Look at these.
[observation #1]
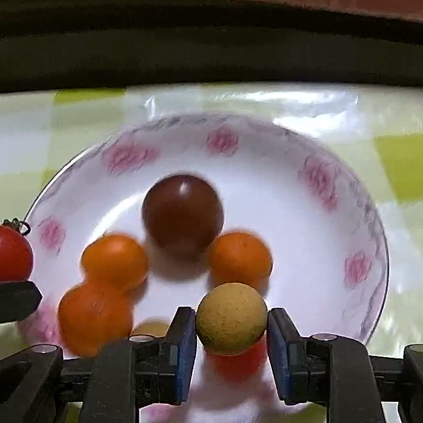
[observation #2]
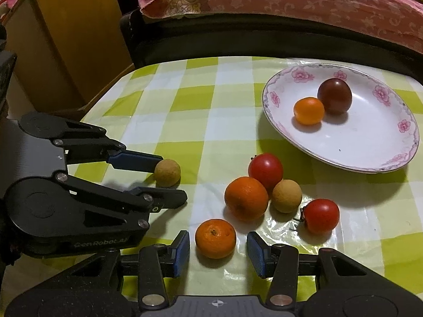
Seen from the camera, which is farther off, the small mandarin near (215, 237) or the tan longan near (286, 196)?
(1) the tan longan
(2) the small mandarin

(1)

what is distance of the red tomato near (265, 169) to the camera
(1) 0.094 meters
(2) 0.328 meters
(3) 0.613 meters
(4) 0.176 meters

(4)

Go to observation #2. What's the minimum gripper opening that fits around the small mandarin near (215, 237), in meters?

0.028 meters.

